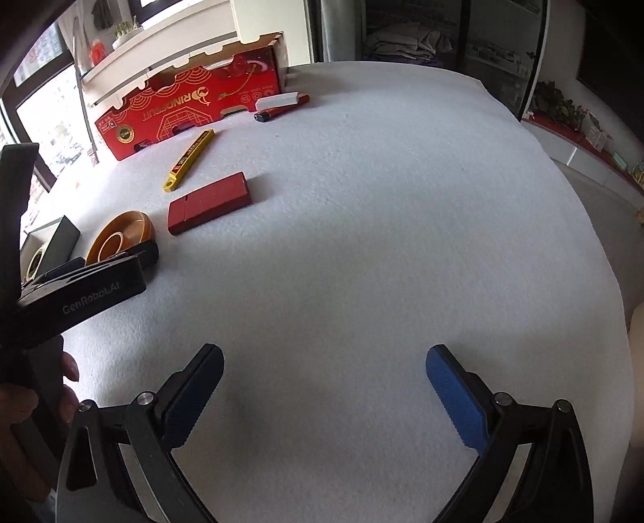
Query: please estimate depth for the spot at pixel (204, 288)
Report lengths in cm. Spell it out.
Result: fourteen centimetres
Query: Where along the depth axis is the spot at pixel (321, 116), counting from the camera in cm? Spell it out.
Result: twenty-three centimetres
Query: The spot at pixel (349, 101) nearer to the lens than the spot at pixel (450, 405)?
Result: no
Query: Estimate the distance between the camera and the spot at pixel (285, 206). Report lengths in cm. Spell it out.
Result: seventeen centimetres
